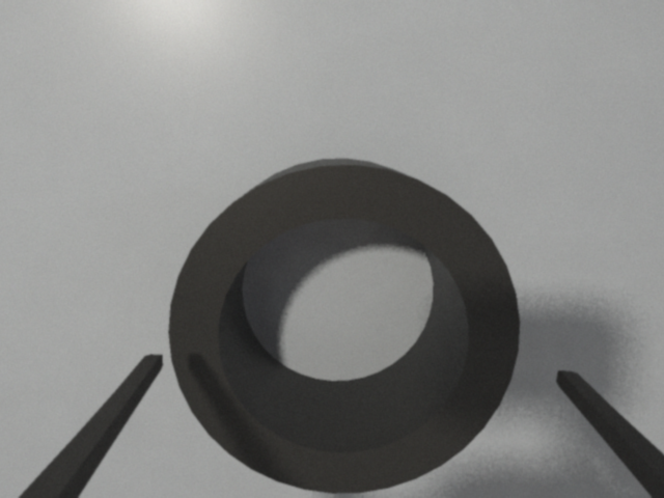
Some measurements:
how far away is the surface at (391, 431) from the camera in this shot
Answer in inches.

The depth is 6.4 inches.

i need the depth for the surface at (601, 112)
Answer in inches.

I'd estimate 7.2 inches.

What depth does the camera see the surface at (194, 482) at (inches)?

Maybe 8.4 inches.

